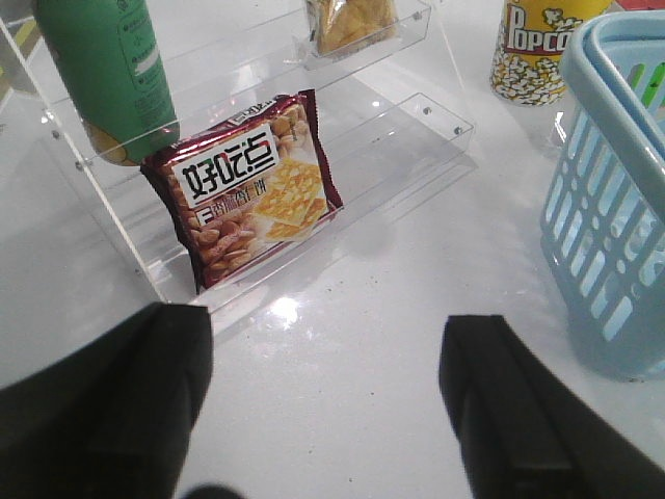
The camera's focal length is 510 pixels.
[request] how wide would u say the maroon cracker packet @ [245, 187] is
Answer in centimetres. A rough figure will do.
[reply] 14 centimetres
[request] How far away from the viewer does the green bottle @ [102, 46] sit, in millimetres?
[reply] 309 millimetres
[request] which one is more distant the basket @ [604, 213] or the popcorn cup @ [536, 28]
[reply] The popcorn cup
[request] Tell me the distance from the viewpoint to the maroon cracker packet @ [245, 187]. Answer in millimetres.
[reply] 384 millimetres
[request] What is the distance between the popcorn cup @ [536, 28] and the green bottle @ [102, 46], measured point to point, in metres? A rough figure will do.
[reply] 0.42 metres
